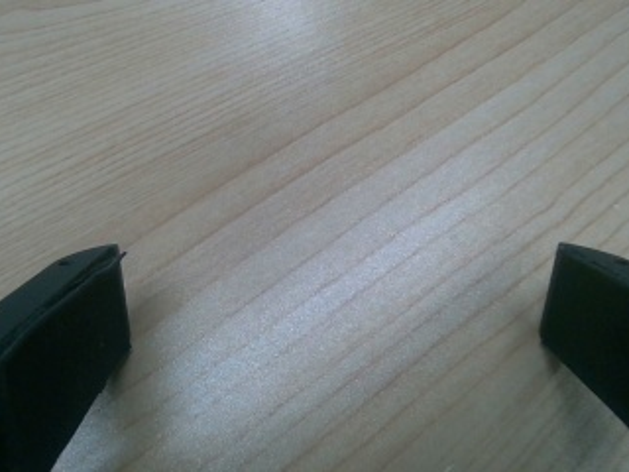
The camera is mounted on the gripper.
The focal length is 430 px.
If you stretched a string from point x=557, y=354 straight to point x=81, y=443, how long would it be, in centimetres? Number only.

10.2

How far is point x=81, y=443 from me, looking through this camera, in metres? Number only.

0.085

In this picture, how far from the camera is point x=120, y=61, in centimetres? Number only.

13.2

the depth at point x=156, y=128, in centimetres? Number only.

12.1

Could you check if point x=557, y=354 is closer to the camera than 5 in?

Yep

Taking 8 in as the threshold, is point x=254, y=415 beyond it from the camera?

Nope

